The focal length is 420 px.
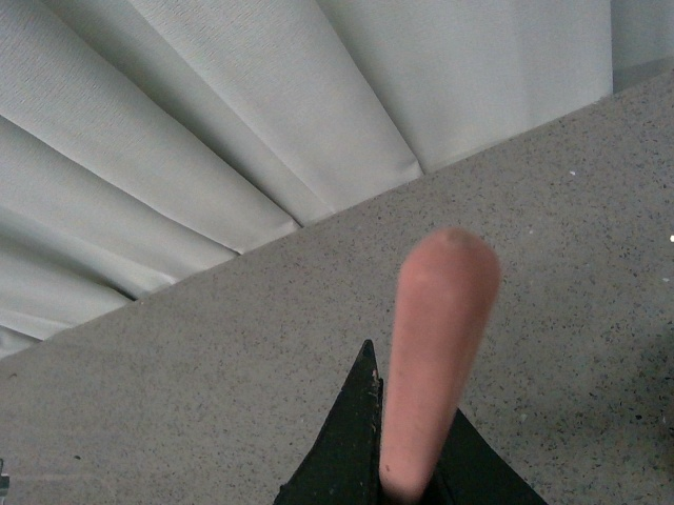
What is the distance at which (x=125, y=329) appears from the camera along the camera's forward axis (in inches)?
20.54

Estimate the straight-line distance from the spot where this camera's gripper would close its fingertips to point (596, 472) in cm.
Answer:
22.6

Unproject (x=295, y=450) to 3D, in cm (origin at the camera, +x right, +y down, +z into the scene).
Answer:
(-3.5, 15.9, 34.4)

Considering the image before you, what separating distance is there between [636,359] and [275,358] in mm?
280

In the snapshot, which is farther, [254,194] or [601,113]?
[254,194]

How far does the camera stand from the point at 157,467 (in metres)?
0.41

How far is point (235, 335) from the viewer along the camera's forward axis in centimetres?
42.9

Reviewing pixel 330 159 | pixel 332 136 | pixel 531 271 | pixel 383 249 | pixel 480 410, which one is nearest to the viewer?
pixel 480 410

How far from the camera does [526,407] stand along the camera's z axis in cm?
27.3

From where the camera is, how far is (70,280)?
0.50 metres

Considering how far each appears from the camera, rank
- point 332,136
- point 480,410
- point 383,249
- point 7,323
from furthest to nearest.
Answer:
point 7,323 → point 383,249 → point 332,136 → point 480,410

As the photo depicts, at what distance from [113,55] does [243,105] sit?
0.10m

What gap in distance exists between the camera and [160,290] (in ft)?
1.70

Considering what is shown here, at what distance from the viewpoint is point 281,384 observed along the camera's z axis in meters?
0.38

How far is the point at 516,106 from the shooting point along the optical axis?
33.6cm

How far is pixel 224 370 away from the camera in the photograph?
417 mm

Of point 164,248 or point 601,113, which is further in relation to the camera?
point 164,248

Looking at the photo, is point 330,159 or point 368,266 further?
point 368,266

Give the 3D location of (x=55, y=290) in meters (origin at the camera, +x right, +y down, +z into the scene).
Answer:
(-0.340, 0.040, 0.501)

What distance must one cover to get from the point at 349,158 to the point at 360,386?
0.982ft

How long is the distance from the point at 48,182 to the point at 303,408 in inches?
11.15

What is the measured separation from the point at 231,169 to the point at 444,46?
0.663 ft

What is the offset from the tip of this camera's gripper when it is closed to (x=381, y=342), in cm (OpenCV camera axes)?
(2.8, 4.7, 24.5)

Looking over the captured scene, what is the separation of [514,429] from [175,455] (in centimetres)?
31.2

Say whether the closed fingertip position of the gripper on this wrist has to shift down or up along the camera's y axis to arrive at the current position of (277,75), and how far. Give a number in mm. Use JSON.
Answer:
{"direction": "up", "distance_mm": 143}

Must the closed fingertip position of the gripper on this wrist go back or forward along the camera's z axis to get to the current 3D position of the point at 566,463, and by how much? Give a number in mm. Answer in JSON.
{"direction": "forward", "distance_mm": 151}

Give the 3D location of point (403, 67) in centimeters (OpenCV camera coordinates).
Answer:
(5.1, -14.6, 32.1)
